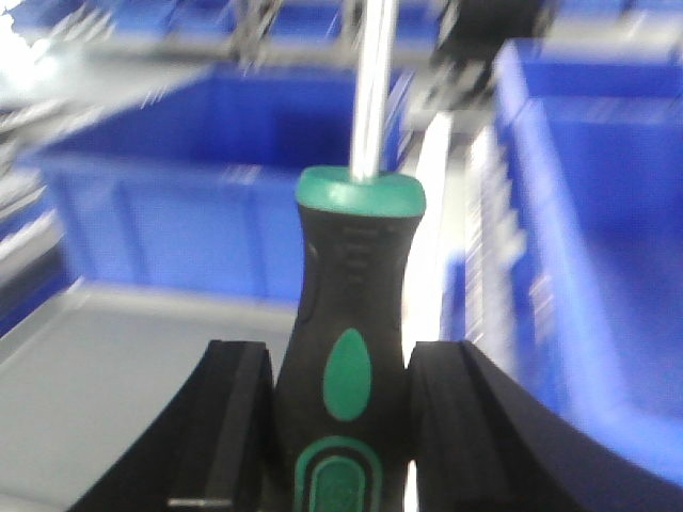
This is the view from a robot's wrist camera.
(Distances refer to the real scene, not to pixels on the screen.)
| point (225, 456) ↔ point (203, 233) distance | 46.3 centimeters. |
| distance from camera to point (203, 233) | 52.3 centimeters. |
| farther target (point (225, 456), point (48, 244)) | Point (48, 244). |
| point (164, 444) z-depth | 7.9 centimeters. |
